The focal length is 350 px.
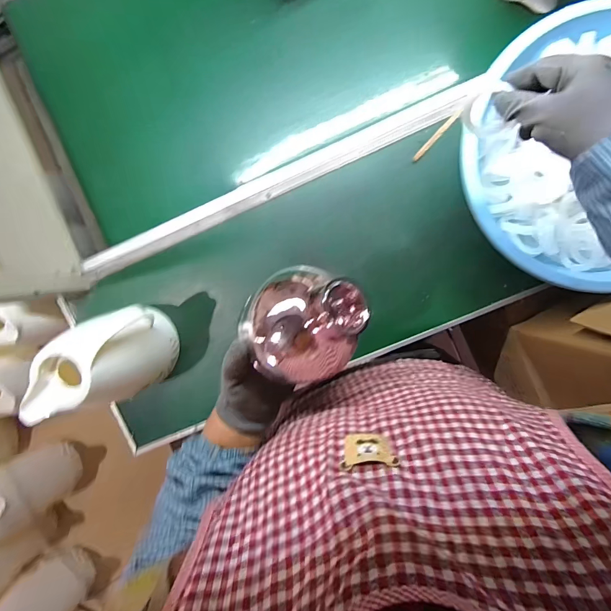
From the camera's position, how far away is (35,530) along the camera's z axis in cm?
90.5

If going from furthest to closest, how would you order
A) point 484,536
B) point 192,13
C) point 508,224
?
point 192,13 → point 508,224 → point 484,536

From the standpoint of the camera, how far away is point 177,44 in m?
0.661

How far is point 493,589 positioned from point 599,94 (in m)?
0.357

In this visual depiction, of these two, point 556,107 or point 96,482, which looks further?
point 96,482

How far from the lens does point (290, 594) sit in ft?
0.741

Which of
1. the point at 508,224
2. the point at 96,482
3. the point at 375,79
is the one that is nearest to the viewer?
the point at 508,224

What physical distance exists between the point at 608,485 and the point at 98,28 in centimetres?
92.2

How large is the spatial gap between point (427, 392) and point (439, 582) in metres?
0.178

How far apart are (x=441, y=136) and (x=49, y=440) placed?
1.153 meters

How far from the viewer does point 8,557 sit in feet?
2.863

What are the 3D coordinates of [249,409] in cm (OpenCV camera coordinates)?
(-6.4, 11.9, 42.3)

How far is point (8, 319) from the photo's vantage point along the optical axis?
723 mm

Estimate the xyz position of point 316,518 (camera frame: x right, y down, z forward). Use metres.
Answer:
(0.008, 0.146, 0.254)

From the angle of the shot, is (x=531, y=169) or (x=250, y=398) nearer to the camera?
(x=250, y=398)

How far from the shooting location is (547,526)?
209mm

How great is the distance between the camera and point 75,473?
0.938 m

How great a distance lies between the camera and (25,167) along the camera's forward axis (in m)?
0.670

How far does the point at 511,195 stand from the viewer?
1.690 feet

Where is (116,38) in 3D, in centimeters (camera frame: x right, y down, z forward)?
(-34.2, -49.0, 63.7)

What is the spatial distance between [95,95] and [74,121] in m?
0.063

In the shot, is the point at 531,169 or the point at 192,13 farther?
the point at 192,13

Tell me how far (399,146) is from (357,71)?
0.294 metres
